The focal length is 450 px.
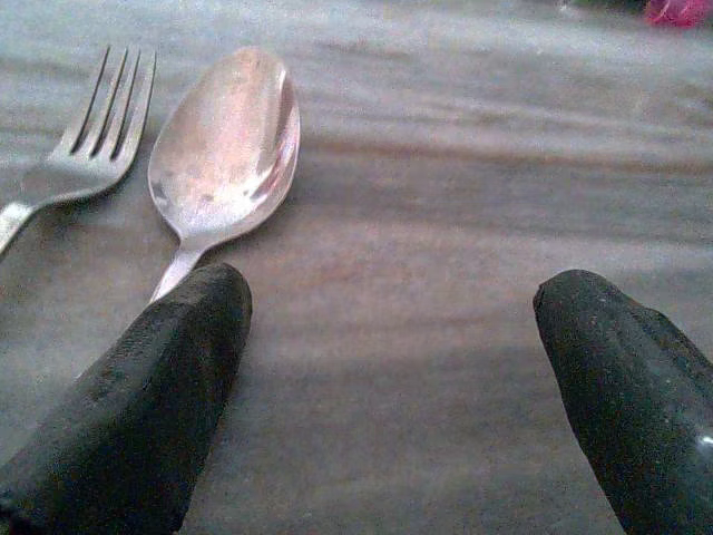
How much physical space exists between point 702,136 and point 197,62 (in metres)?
0.218

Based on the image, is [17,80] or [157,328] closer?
[157,328]

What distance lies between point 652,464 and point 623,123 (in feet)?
0.587

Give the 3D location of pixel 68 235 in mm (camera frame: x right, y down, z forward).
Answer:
(-71, -6, 112)

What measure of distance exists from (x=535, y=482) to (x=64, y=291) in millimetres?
110

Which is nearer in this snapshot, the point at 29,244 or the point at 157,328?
the point at 157,328

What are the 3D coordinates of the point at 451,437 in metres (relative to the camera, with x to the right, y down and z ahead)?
(0.021, 0.038, 0.095)

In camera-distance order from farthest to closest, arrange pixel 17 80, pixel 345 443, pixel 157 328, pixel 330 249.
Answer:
1. pixel 17 80
2. pixel 330 249
3. pixel 345 443
4. pixel 157 328

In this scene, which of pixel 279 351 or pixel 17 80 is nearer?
pixel 279 351

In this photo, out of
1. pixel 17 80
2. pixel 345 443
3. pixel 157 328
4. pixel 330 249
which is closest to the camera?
pixel 157 328

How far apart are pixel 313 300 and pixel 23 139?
0.320ft

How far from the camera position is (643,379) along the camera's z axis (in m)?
0.063

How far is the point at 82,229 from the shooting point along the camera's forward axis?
0.114 m

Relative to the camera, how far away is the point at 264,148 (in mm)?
127

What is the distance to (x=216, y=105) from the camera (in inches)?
5.15

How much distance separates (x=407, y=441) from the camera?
0.305 ft

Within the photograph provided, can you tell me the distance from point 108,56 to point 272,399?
5.61 inches

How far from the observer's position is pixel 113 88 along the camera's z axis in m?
0.146

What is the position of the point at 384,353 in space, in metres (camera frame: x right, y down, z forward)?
(0.007, 0.022, 0.106)

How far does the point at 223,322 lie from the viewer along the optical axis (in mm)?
83

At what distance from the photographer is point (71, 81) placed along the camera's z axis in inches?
5.96

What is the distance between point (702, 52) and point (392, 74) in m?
0.201

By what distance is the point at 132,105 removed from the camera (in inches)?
5.75
